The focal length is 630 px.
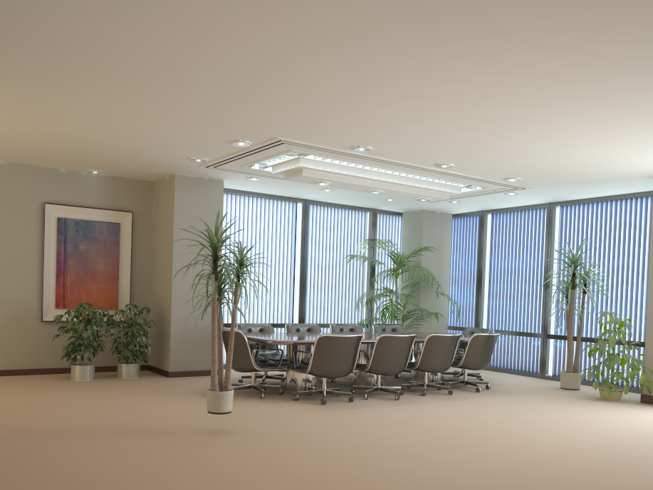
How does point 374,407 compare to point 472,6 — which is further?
point 374,407

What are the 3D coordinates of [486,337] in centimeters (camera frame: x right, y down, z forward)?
(228, 131, 884)

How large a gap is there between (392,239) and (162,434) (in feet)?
24.8

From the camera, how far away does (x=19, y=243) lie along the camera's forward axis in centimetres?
908

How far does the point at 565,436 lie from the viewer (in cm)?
603

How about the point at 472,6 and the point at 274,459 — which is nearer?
the point at 472,6

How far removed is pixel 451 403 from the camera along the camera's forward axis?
779cm

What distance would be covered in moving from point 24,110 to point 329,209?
6377 millimetres

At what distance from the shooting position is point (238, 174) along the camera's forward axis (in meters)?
9.42

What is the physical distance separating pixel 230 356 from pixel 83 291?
4677 mm

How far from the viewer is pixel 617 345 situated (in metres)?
9.77

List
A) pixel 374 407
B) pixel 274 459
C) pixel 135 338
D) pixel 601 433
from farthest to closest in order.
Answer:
1. pixel 135 338
2. pixel 374 407
3. pixel 601 433
4. pixel 274 459

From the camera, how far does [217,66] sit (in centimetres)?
501

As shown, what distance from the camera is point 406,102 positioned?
572 centimetres

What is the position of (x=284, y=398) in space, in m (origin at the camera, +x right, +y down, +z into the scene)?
(-0.53, 1.92, 7.74)

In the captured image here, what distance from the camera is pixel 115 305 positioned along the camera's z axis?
975 centimetres

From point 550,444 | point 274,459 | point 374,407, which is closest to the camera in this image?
point 274,459

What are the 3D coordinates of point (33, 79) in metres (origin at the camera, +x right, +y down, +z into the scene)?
(-2.47, -1.38, 5.47)

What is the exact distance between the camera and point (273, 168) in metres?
8.68

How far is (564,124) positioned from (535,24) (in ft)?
7.83

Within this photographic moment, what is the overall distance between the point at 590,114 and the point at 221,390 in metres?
4.22

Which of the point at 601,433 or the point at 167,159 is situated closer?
the point at 601,433

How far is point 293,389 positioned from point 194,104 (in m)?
4.00
